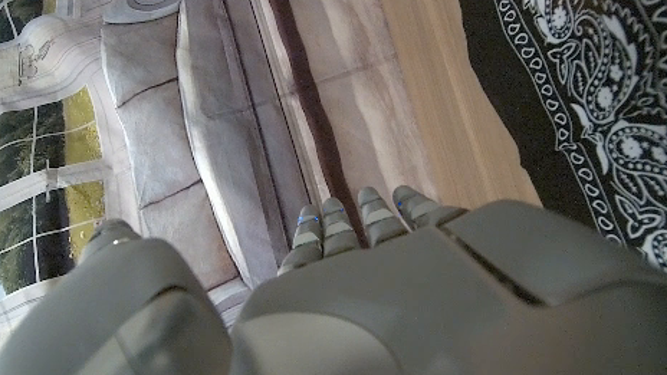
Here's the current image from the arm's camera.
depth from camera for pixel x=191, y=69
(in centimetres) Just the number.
55.5
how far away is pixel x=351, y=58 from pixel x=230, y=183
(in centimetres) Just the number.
29.1
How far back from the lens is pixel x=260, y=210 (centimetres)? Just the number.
49.8
